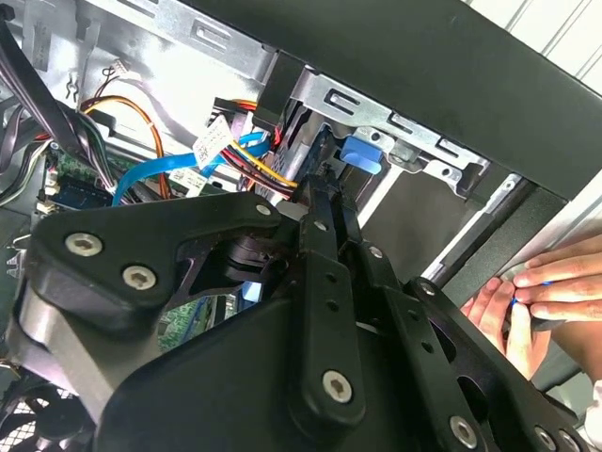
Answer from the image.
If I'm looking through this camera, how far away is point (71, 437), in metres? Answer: 0.321
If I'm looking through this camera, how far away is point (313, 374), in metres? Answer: 0.063
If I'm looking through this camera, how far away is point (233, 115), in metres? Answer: 0.175
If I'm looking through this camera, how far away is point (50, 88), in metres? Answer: 0.220
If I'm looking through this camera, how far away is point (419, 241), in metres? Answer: 0.206
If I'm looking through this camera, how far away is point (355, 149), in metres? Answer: 0.147
